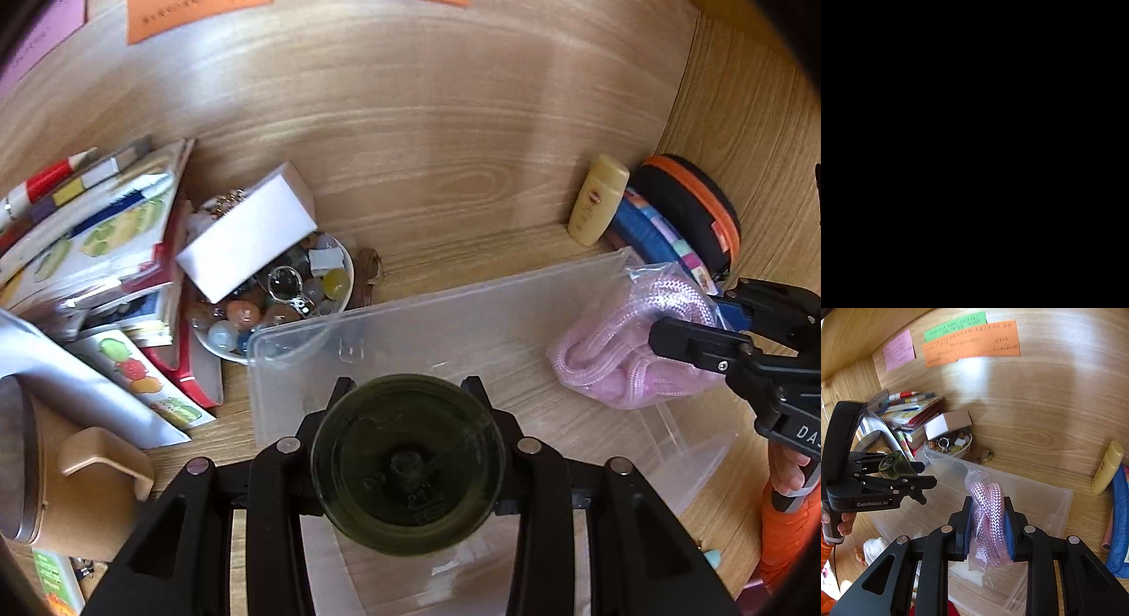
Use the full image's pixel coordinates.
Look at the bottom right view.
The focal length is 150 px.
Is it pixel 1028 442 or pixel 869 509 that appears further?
pixel 1028 442

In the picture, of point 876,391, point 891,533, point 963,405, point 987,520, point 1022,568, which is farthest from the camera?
point 876,391

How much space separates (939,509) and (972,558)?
174 millimetres

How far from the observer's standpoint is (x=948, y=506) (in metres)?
0.252

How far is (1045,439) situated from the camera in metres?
0.247

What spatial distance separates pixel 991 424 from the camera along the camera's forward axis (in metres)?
0.292

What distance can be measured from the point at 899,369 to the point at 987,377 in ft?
0.882

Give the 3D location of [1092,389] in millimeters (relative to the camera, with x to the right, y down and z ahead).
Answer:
(171, -111, 144)

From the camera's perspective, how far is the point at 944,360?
0.789 feet

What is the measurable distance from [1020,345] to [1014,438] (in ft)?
0.587

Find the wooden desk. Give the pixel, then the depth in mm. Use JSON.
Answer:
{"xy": [1036, 421], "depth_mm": 237}

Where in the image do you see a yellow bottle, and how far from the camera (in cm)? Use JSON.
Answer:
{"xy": [1107, 466], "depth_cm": 15.9}

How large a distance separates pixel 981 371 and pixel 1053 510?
0.832 feet

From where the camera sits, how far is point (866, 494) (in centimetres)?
10.7

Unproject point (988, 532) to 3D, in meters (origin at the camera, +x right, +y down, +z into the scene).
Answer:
(0.009, 0.047, 0.090)

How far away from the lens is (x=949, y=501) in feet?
0.850

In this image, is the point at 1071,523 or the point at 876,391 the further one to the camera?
the point at 876,391

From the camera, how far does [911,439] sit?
28.3 cm

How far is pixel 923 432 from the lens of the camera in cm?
30.0
